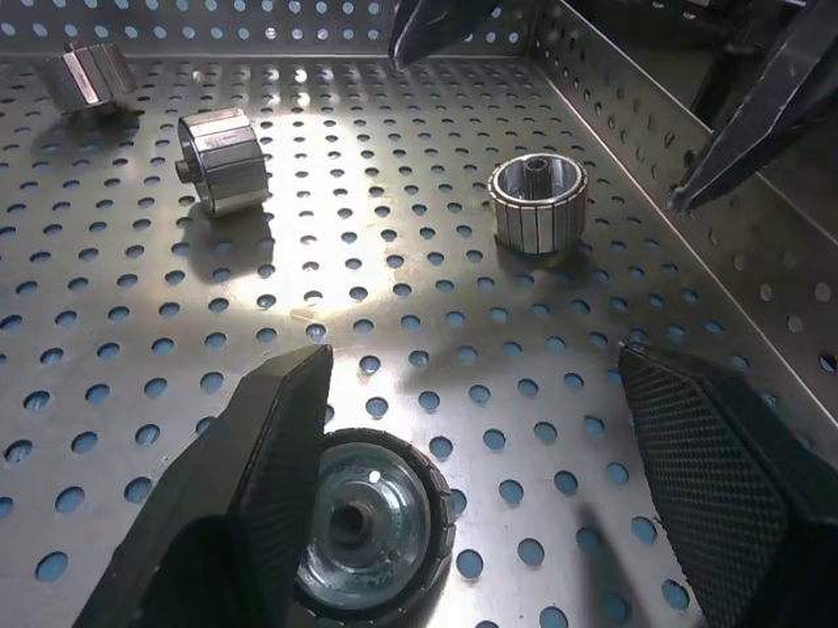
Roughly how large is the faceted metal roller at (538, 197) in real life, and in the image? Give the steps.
True size: about 3.7 cm
Edges: (538, 153), (538, 253)
Size in pixels = 253 - 153 = 100 px
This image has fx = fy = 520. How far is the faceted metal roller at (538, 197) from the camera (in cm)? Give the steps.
Distance = focal length * true size / size in pixels = 520 * 3.7 / 100 = 19.2 cm
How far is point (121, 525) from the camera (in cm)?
11.7
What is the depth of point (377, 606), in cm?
10.2
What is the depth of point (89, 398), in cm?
13.9
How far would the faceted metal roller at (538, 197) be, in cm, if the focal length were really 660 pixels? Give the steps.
Distance = focal length * true size / size in pixels = 660 * 3.7 / 100 = 24.4 cm
